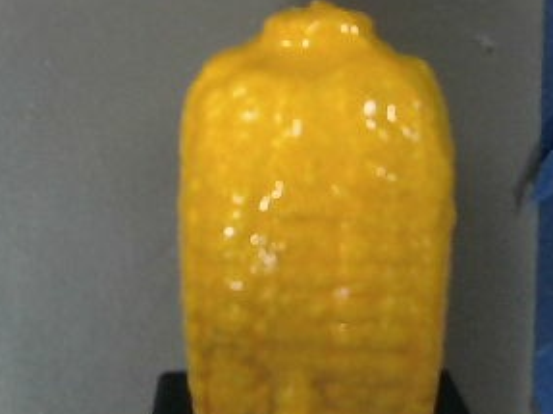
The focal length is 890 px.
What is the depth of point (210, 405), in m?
0.134
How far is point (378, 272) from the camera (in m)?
0.130
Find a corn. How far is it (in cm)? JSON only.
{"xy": [315, 258], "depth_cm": 12.8}
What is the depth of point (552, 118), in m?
0.167
